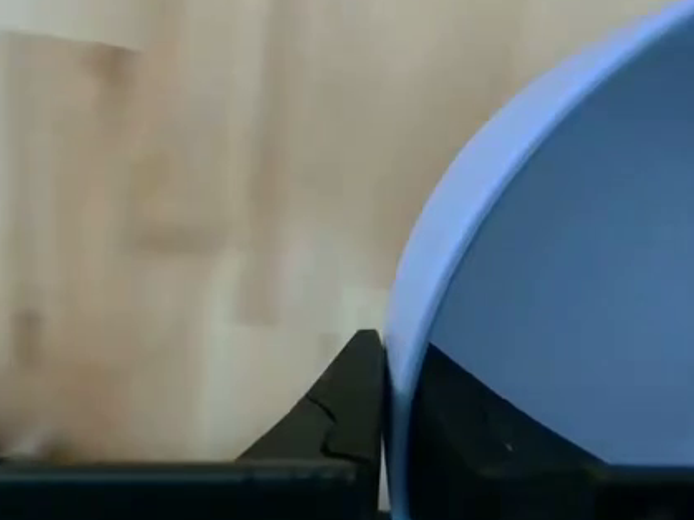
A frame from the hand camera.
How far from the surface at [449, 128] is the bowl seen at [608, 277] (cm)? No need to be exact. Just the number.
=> 9
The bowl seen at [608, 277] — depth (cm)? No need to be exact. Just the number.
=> 12
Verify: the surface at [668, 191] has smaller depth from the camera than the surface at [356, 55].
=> yes
